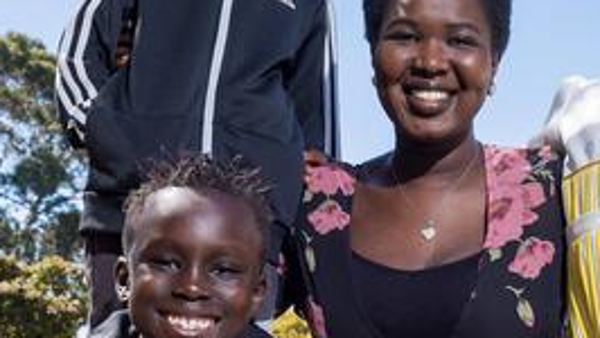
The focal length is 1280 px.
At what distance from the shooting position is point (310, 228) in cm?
257

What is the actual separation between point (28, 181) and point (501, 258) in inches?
1226

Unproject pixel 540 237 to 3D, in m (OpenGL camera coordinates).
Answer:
(0.46, -0.13, -2.46)

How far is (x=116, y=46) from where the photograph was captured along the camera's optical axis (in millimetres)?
2812

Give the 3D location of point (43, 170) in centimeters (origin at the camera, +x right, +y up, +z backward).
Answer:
(-627, -2, -3273)

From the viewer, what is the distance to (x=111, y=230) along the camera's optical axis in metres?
2.62

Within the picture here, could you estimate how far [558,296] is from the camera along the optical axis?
243cm

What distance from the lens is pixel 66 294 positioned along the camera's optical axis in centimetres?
1394

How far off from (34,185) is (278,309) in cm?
3089

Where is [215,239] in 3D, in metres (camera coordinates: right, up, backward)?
(-0.14, -0.12, -2.27)

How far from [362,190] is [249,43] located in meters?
0.41

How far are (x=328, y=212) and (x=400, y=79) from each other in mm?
308

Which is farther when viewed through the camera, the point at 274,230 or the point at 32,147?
the point at 32,147

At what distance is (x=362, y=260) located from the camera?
250 centimetres

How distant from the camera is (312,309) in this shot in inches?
98.6

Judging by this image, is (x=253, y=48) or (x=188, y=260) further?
(x=253, y=48)

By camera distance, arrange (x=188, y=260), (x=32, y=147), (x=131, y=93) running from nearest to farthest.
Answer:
1. (x=188, y=260)
2. (x=131, y=93)
3. (x=32, y=147)

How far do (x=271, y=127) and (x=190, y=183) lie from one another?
420 mm

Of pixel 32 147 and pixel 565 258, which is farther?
pixel 32 147

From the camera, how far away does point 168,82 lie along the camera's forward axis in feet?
8.83

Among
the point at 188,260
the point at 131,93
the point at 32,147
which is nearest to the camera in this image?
the point at 188,260

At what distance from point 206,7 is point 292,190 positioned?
17.9 inches

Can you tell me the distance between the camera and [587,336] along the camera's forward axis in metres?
2.33
